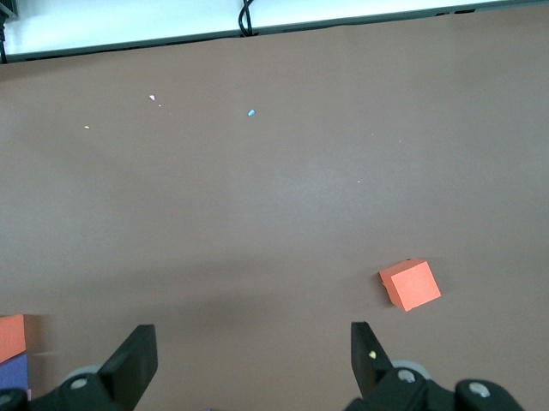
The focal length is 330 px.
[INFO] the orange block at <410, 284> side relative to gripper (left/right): Right.
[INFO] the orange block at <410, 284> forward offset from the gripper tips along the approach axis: 33.4cm.
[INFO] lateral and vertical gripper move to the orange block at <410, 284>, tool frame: 22.0cm right; 10.0cm down.
